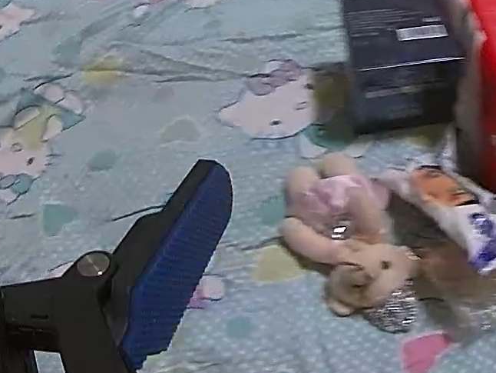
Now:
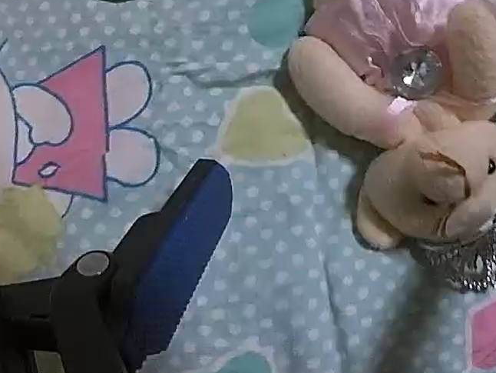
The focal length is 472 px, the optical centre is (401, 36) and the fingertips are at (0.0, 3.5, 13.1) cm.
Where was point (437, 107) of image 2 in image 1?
[355, 241]
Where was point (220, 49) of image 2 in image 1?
[248, 231]
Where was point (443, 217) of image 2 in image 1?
[363, 292]
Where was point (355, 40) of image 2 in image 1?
[312, 216]
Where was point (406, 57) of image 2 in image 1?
[335, 220]
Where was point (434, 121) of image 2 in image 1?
[355, 247]
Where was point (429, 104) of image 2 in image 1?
[352, 240]
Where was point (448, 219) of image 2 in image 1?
[366, 293]
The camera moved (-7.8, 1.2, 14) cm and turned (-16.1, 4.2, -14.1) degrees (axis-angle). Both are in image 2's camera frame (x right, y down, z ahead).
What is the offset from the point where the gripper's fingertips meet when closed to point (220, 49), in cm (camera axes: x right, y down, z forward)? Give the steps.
Same point in image 1: (248, 231)
Lens distortion: too large to triangulate
Depth by eye: about 14.4 cm
Right of the camera: about -5.8 cm
Down from the camera: about 0.4 cm
Offset = (right, down, depth) - fingertips = (-5.8, 0.4, 14.4) - (0.0, 3.5, 13.1) = (-5.8, -3.1, 1.3) cm
Would the fingertips close on that exact spot? no
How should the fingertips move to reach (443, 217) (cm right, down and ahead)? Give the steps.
Same point in image 1: (363, 292)
Lens distortion: too large to triangulate
Depth by eye: about 13.1 cm
Right of the camera: about 1.2 cm
Down from the camera: about 5.3 cm
Offset = (right, down, depth) - fingertips = (1.2, 5.3, 13.1) - (0.0, 3.5, 13.1) = (1.2, 1.8, 0.0) cm
Would the fingertips close on that exact spot? maybe
